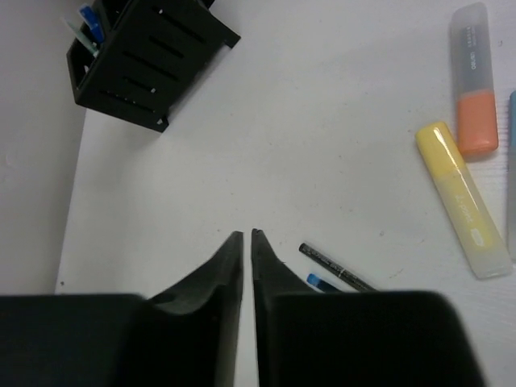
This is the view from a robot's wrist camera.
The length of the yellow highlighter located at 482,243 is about 11.5 cm.
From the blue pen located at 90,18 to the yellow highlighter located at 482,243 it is 47.2 cm.
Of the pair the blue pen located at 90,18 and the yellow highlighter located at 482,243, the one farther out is the blue pen.
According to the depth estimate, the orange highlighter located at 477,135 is 22.2 cm from the camera.
